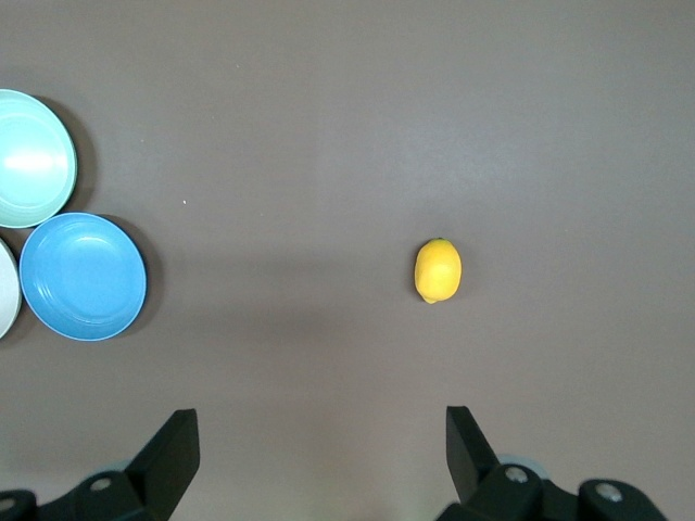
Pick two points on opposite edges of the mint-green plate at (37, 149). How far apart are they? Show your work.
Real size ~ 17.7 cm
Edges: (38, 100), (38, 224)
Size in pixels = 224 - 100 = 124 px
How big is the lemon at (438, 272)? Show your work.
Real size ~ 8.7 cm
Edges: (438, 238), (438, 301)
Size in pixels = 301 - 238 = 63 px
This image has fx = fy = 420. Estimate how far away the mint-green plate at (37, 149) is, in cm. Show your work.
Depth = focal length * real size / size in pixels = 420 * 17.7 / 124 = 60.0 cm
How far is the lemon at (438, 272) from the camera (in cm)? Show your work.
Depth = focal length * real size / size in pixels = 420 * 8.7 / 63 = 58.0 cm
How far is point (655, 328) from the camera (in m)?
0.612
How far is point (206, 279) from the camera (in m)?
0.642
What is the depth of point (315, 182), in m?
0.611
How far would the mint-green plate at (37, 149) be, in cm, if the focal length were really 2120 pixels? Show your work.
Depth = focal length * real size / size in pixels = 2120 * 17.7 / 124 = 302.6 cm
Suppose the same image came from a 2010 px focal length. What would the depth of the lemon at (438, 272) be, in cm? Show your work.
Depth = focal length * real size / size in pixels = 2010 * 8.7 / 63 = 277.6 cm
